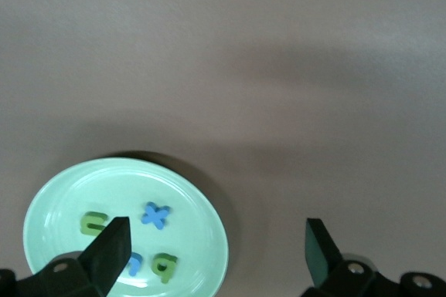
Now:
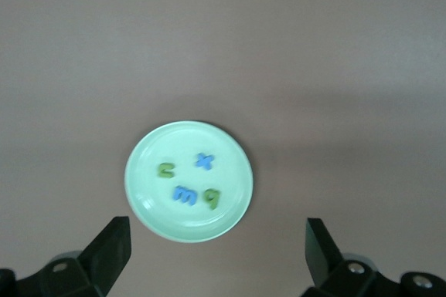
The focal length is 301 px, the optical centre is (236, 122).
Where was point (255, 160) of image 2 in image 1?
[235, 218]
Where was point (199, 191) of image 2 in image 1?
[146, 256]
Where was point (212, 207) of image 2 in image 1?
[164, 279]
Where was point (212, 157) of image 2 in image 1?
[167, 210]
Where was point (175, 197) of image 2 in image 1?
hidden
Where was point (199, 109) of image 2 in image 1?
[151, 135]
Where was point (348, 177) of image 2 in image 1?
[370, 249]
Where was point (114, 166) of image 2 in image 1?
[11, 209]
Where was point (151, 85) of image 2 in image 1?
[70, 88]
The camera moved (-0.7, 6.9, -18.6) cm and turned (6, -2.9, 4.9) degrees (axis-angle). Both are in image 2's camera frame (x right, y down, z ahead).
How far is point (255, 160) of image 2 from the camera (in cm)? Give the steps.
Same point in image 1: (235, 218)
Lens distortion: small
Without the rotation = (235, 218) rotated by (-6, 2.9, -4.9) degrees = (260, 253)
Parallax in y = 253 - 160 = 93 px
Pixels from centre = 253 - 122 = 131 px
Depth = (focal length * move down - pixels from centre * move ahead) / parallax = (301 * 6.9 - 131 * (-18.6)) / 93 = (2076.9 - (-2436.6)) / 93 = 4513.5 / 93 = 48.5 cm
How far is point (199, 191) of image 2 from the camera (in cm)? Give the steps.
Same point in image 1: (146, 256)
Lens distortion: small
Without the rotation = (146, 256) rotated by (-6, 2.9, -4.9) degrees = (171, 301)
Parallax in y = 301 - 191 = 110 px
Pixels from centre = 301 - 122 = 179 px
Depth = (focal length * move down - pixels from centre * move ahead) / parallax = (301 * 6.9 - 179 * (-18.6)) / 110 = (2076.9 - (-3329.4)) / 110 = 5406.3 / 110 = 49.1 cm
